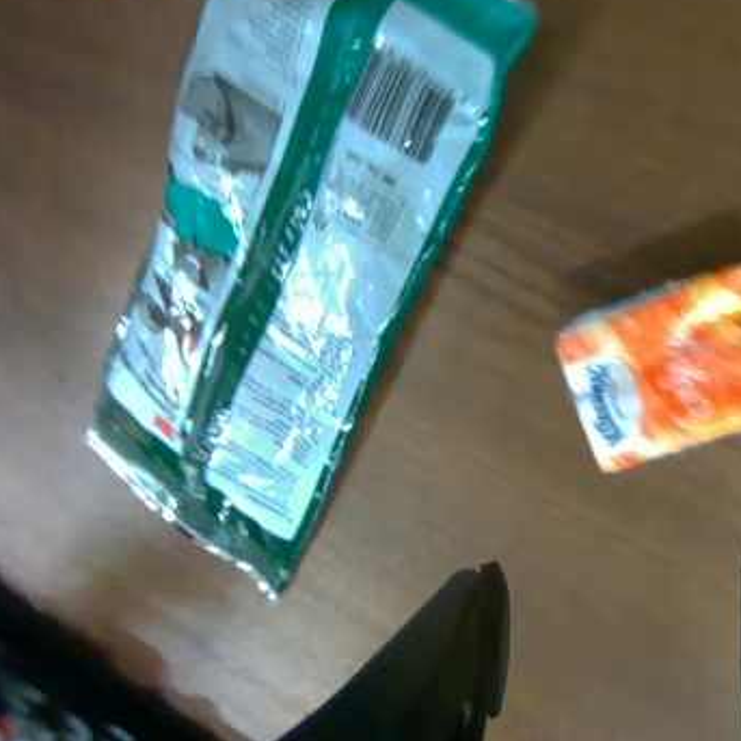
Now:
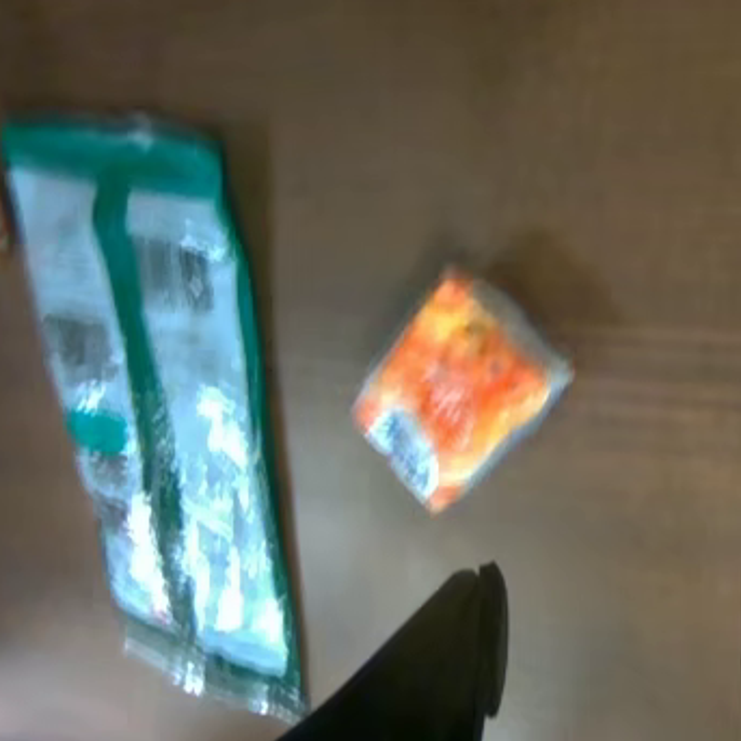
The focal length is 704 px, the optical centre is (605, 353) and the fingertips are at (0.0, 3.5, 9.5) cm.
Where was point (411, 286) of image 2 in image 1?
[672, 242]
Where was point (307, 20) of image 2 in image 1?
out of view
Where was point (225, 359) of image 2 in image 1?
[411, 213]
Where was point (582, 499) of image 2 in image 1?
out of view
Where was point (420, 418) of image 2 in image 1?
[642, 379]
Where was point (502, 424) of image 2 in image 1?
[732, 423]
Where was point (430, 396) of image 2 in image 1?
[668, 364]
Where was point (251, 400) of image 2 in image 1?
[416, 266]
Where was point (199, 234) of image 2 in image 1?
[461, 80]
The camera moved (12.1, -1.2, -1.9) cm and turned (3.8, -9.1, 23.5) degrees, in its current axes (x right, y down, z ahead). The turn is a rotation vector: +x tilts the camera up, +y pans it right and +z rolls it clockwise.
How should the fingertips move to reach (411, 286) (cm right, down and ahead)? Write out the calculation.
In image 1: (672, 242)
Lens distortion: small
Corrected for the turn = (672, 242) rotated by (-3.8, 9.1, -23.5) degrees = (741, 246)
Shift in x = 741 - 411 = 330 px
Pixels from centre = 741 - 605 = 136 px
Depth = (focal length * move right - pixels from centre * move ahead) / shift = (704 * 12.1 - 136 * (-1.9)) / 330 = (8518.4 - (-258.4)) / 330 = 8776.8 / 330 = 26.6 cm
Right of the camera = (x - centre x) * depth / focal length = (411 - 605) * 26.6 / 704 = -7.3 cm
Down from the camera = (y - centre y) * depth / focal length = (286 - 353) * 26.6 / 704 = -2.5 cm
Offset = (right, down, depth) - fingertips = (-7.3, -2.5, 26.6) - (0.0, 3.5, 9.5) = (-7.3, -6.0, 17.1) cm
Would the fingertips close on that exact spot? no
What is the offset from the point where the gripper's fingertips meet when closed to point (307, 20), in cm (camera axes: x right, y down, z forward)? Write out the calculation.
In image 1: out of view, so can't triangulate
Depth by eye ≈ 25.0 cm
Right of the camera ≈ -10.7 cm
Down from the camera ≈ -12.0 cm
Offset = (right, down, depth) - fingertips = (-10.7, -12.0, 25.0) - (0.0, 3.5, 9.5) = (-10.7, -15.5, 15.5) cm
Would the fingertips close on that exact spot? no
